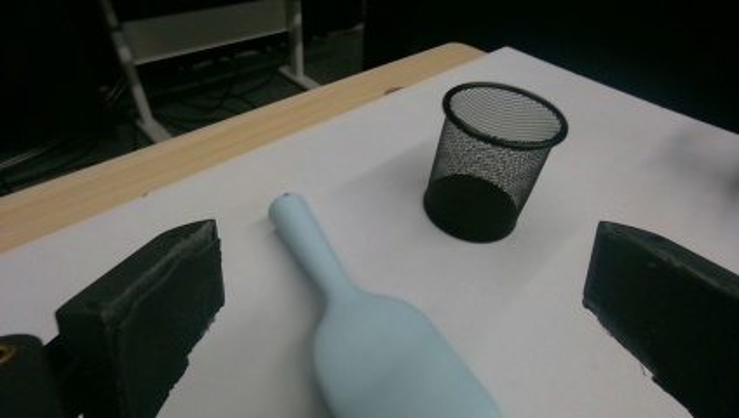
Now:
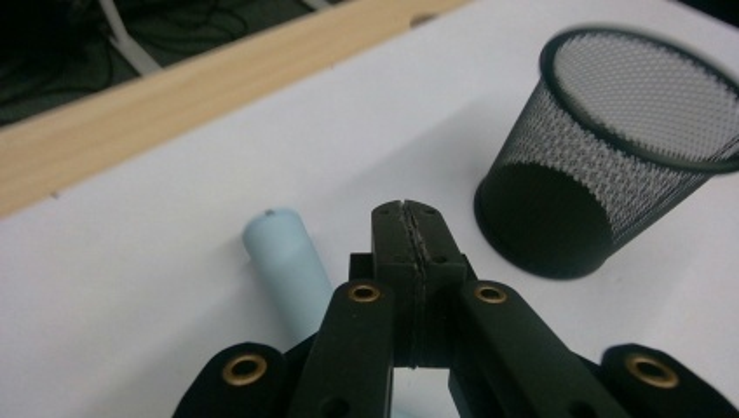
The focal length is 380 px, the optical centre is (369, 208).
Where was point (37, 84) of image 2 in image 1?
[71, 159]
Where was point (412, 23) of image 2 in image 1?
[386, 92]
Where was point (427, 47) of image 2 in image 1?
[395, 108]
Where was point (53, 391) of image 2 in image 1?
hidden
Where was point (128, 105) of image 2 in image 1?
[185, 148]
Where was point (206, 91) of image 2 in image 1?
[238, 139]
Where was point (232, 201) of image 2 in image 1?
[261, 199]
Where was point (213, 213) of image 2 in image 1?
[248, 205]
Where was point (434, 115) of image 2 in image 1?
[398, 149]
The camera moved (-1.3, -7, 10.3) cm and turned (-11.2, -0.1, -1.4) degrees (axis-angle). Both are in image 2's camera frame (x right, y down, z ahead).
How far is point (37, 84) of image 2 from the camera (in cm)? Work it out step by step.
In image 1: (71, 159)
Lens distortion: small
With the camera's turn undone = (71, 159) rotated by (11.2, 0.1, 1.4) degrees = (60, 73)
Disparity in x = 60 − 37 = 23 px
Pixels from centre = 60 − 369 = -309 px
Depth = (focal length × move right − pixels from centre × move ahead) ÷ disparity = (380 × (-1.3) − (-309) × 10.3) ÷ 23 = (-494 − (-3182.7)) ÷ 23 = 2688.7 ÷ 23 = 116.9 cm
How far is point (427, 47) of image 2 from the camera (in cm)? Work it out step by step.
In image 1: (395, 108)
Lens distortion: small
With the camera's turn undone = (395, 108) rotated by (11.2, 0.1, 1.4) degrees = (401, 24)
Disparity in x = 401 − 427 = -26 px
Pixels from centre = 401 − 369 = 32 px
Depth = (focal length × move right − pixels from centre × move ahead) ÷ disparity = (380 × (-1.3) − 32 × 10.3) ÷ (-26) = (-494 − 329.6) ÷ (-26) = -823.6 ÷ (-26) = 31.7 cm
